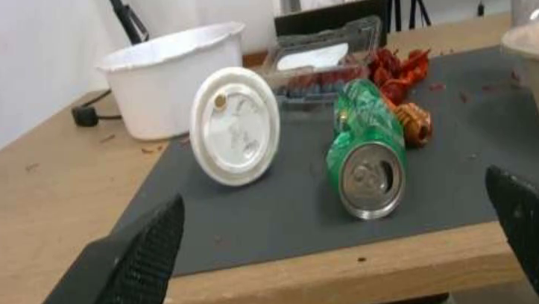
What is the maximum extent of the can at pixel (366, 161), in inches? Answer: 5.1 inches
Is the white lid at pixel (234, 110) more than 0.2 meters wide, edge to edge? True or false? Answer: false
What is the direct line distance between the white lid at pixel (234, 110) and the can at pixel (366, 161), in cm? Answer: 14.3 centimeters
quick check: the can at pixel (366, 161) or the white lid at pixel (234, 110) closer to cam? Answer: the can
